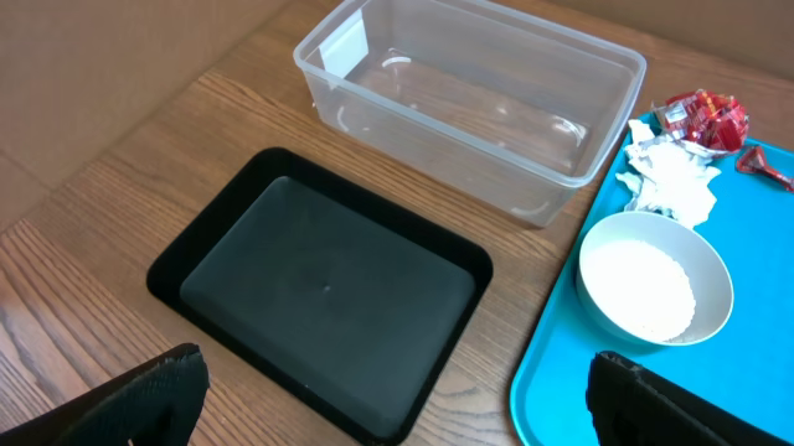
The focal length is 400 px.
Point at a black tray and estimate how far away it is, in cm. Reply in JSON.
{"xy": [331, 285], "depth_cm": 39.0}
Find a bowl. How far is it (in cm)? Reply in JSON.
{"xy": [640, 227], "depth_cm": 36.9}
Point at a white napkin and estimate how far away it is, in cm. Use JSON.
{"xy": [668, 187], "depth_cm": 39.2}
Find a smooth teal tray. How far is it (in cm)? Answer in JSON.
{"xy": [735, 369], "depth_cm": 33.8}
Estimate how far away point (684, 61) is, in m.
0.527
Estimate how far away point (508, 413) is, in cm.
33.1
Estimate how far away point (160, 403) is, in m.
0.077
